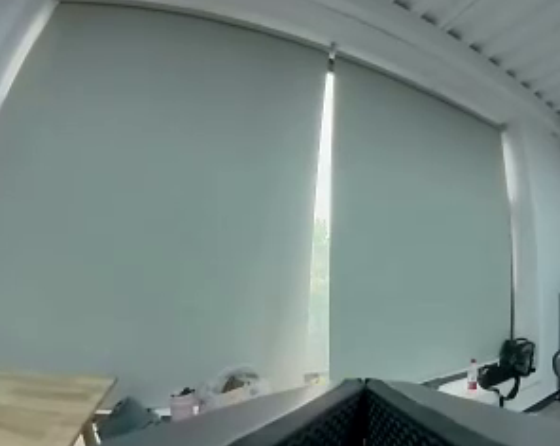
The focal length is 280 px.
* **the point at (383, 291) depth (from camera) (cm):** 149
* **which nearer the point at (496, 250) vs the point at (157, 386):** point at (157, 386)
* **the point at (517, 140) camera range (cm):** 191
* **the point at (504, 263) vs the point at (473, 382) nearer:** point at (473, 382)
